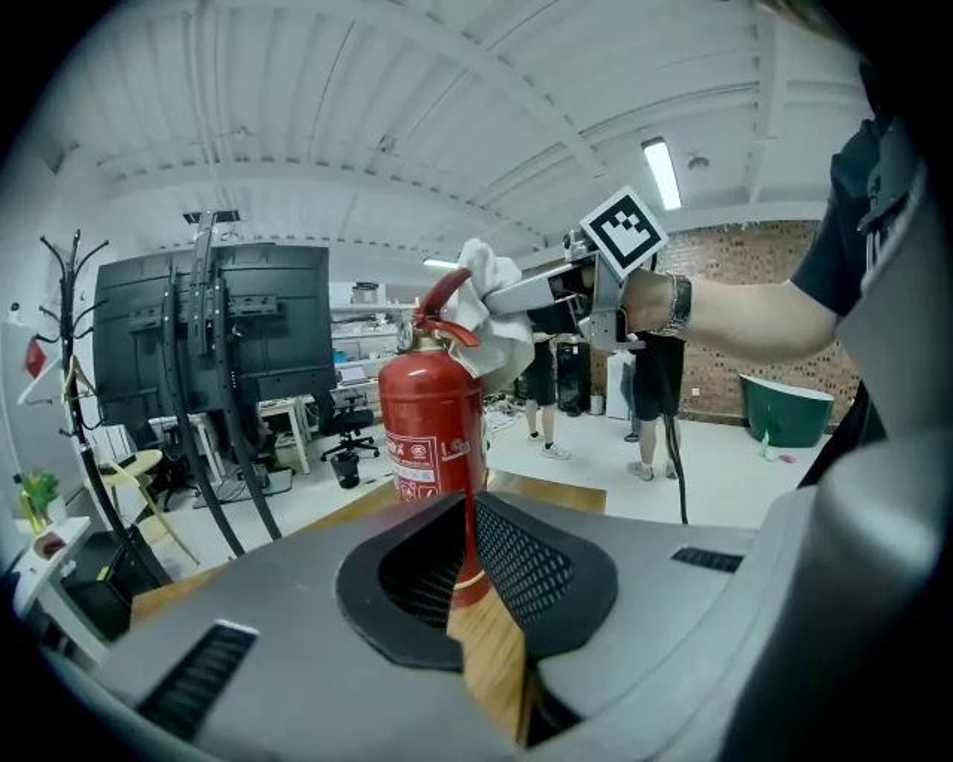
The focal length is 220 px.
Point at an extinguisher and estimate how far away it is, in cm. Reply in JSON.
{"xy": [432, 401], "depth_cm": 21.9}
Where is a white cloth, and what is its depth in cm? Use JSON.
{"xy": [504, 353], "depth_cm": 24.7}
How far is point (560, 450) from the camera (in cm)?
208.0
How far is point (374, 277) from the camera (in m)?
3.495
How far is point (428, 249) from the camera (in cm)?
363.4
